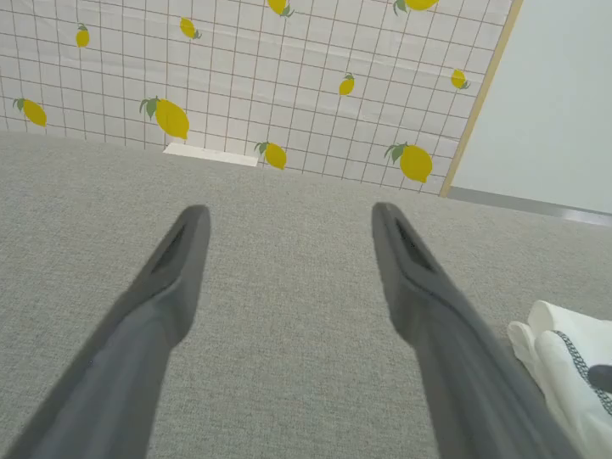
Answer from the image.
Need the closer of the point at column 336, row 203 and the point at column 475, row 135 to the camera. point at column 336, row 203
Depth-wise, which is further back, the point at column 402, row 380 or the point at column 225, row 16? point at column 225, row 16
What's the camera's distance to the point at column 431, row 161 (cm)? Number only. 102.1
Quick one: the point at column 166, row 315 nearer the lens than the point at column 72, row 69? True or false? true
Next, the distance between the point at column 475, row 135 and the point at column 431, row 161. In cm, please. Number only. 22.4
